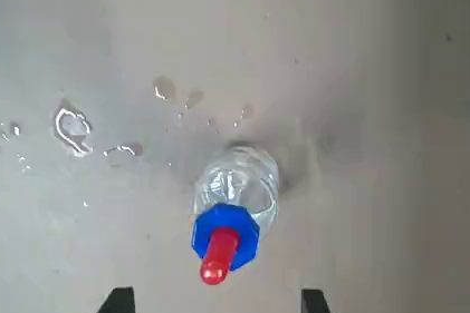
fingers to the red dropper bulb @ x=219, y=257 forward along the gripper's axis - 1.9 inches
fingertip move to the dropper bottle @ x=237, y=187 - right 0.2 inches, up 0.9 inches and forward 4.1 inches
